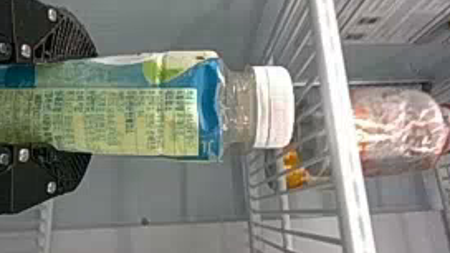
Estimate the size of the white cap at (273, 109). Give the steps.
Actual size ~ 3.3 cm
Edge pixels: (272, 66), (274, 147)
Apparent size = sqrt((274 - 272)**2 + (147 - 66)**2) = 81 px
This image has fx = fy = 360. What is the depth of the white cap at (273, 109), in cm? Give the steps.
Depth = focal length * actual size / apparent size = 360 * 3.3 / 81 = 14.7 cm
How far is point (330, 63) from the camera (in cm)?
20.6
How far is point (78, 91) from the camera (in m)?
0.152
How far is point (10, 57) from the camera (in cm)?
13.0
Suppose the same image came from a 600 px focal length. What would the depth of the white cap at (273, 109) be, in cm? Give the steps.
Depth = focal length * actual size / apparent size = 600 * 3.3 / 81 = 24.4 cm
